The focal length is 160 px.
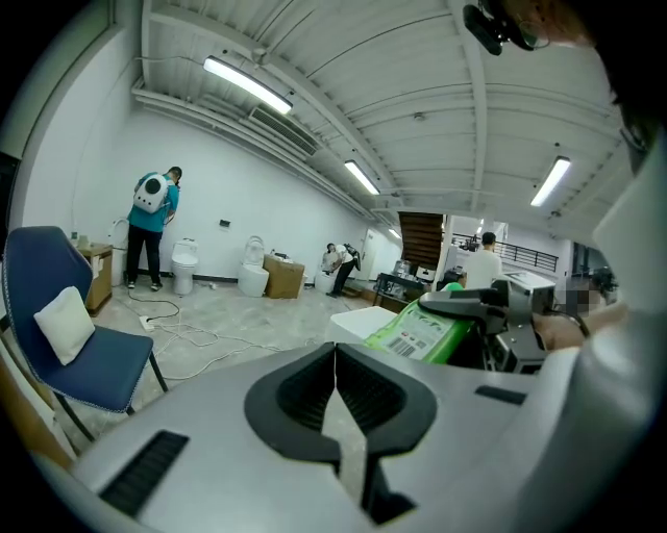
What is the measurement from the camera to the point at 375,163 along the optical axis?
2.482 metres

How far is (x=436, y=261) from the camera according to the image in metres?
4.573

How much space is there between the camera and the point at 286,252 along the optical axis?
355.3 cm

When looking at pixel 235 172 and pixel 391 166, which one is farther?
pixel 391 166

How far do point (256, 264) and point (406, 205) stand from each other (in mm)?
3995

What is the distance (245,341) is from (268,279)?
1.538 m

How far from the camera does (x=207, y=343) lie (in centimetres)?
104.8

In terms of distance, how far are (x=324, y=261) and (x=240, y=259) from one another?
2.218 m

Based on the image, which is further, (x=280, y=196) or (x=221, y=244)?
(x=280, y=196)

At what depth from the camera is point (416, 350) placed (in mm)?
162

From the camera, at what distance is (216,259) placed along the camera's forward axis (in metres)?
2.483

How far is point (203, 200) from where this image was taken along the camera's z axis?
2.098 m

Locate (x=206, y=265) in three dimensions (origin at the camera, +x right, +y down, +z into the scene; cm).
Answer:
(-223.5, -0.7, 237.3)

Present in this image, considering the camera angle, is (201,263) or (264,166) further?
(264,166)

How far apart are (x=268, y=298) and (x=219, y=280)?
1048mm

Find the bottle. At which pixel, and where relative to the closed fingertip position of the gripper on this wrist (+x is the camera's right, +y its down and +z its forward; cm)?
(418, 331), offset (10.1, 3.0, 6.9)

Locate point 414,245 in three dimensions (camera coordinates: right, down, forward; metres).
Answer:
(2.769, -0.724, 4.983)

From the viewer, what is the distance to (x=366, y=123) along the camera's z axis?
5.950 feet
